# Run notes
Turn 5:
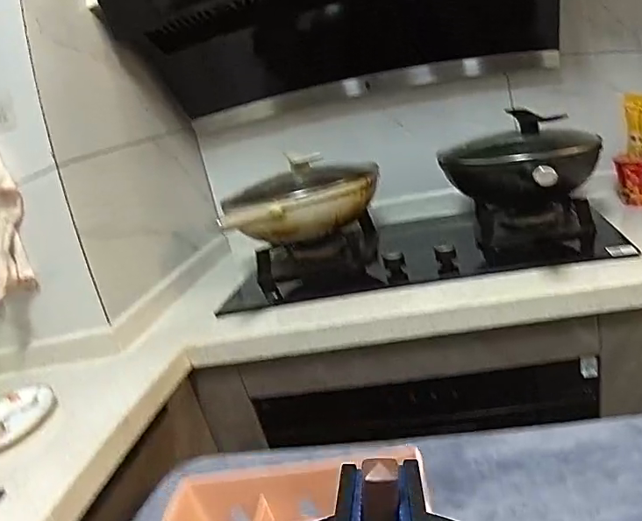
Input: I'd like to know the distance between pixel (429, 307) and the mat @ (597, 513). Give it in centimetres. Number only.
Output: 43.0
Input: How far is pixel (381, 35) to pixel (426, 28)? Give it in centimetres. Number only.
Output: 9.7
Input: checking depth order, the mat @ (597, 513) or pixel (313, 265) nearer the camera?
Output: mat @ (597, 513)
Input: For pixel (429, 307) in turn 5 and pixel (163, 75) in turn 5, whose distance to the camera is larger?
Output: pixel (163, 75) in turn 5
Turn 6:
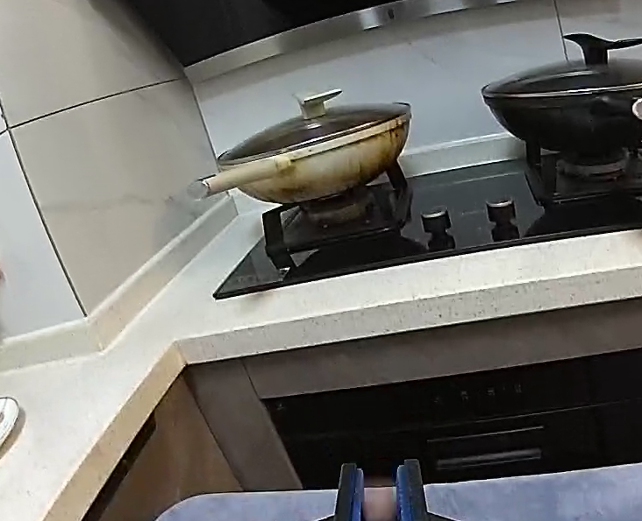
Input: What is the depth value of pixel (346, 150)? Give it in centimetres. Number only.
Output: 75.5
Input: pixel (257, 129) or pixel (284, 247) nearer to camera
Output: pixel (284, 247)
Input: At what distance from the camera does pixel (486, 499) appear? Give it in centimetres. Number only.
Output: 37.9
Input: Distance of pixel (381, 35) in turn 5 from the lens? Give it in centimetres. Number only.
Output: 111.5
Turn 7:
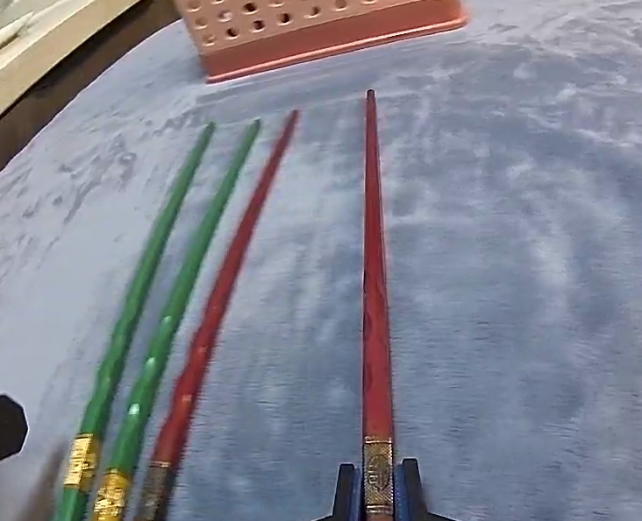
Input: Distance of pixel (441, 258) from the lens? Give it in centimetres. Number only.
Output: 17.2
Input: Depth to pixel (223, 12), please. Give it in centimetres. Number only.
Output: 33.6
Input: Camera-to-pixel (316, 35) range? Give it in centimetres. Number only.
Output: 33.6
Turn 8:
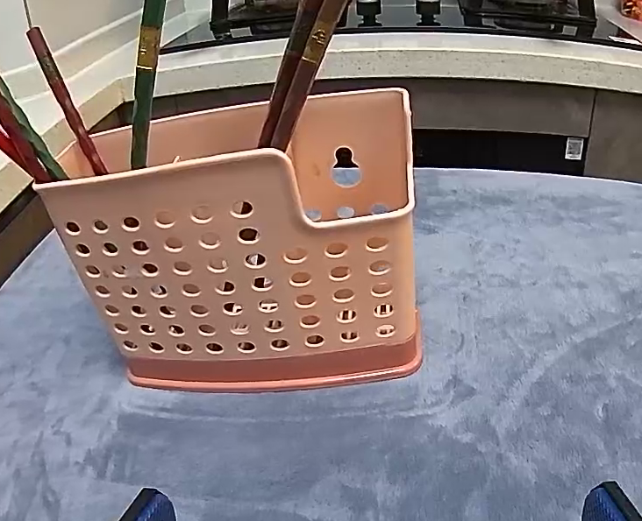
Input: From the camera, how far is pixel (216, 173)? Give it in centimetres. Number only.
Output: 22.6
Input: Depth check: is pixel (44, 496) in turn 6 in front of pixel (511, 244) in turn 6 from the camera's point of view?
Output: Yes.
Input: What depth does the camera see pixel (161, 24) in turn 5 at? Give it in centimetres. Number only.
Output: 100.6
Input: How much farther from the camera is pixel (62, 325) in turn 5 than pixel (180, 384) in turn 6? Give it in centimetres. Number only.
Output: 24.0
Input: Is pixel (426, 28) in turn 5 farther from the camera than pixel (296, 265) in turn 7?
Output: Yes.
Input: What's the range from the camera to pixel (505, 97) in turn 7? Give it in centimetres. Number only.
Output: 23.5
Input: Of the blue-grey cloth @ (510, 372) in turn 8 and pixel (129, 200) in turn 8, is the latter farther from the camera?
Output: No.
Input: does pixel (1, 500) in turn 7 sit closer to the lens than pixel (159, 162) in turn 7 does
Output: Yes.
